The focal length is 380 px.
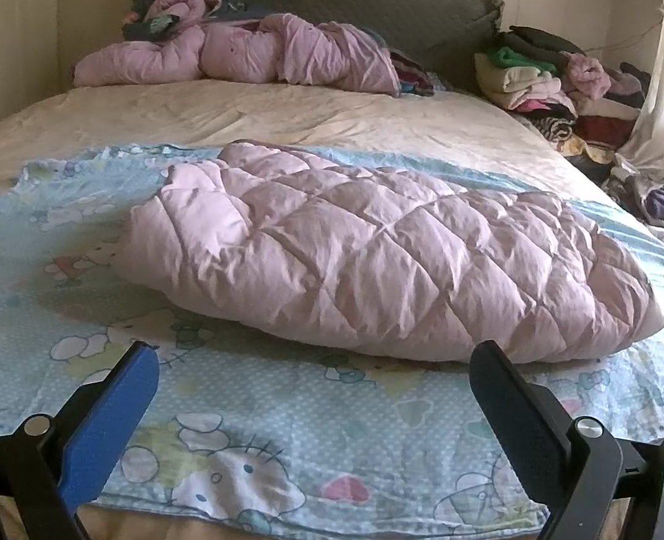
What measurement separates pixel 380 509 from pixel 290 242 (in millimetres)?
203

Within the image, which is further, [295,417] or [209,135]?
[209,135]

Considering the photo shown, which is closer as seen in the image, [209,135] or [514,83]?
[209,135]

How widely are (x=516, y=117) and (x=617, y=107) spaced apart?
61.6cm

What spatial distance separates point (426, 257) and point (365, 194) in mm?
84

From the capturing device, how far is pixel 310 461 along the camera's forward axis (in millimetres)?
245

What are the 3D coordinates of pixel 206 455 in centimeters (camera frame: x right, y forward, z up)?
(-8.5, 23.3, -13.0)

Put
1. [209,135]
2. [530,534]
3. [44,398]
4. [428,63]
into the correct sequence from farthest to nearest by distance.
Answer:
[428,63] → [209,135] → [44,398] → [530,534]

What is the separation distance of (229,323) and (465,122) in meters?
1.188

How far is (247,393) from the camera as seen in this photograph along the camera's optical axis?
0.916 feet

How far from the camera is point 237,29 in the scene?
1293mm

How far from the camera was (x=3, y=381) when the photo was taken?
22.6 centimetres

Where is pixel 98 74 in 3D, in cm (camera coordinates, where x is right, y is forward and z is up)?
(-93.1, 116.9, 77.2)

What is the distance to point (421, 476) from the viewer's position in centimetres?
24.5

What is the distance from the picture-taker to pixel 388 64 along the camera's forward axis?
50.35 inches

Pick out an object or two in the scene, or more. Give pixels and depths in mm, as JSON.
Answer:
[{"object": "light-blue cartoon-print cotton sheet", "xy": [2, 281], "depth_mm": 318}, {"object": "crumpled pink jacket", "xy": [244, 54], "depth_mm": 1283}, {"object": "pink diamond-quilted padded garment", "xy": [393, 256], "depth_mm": 287}, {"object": "beige-covered bed", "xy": [281, 113], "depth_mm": 993}]

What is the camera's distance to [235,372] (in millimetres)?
292

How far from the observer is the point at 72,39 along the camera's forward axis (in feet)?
5.977
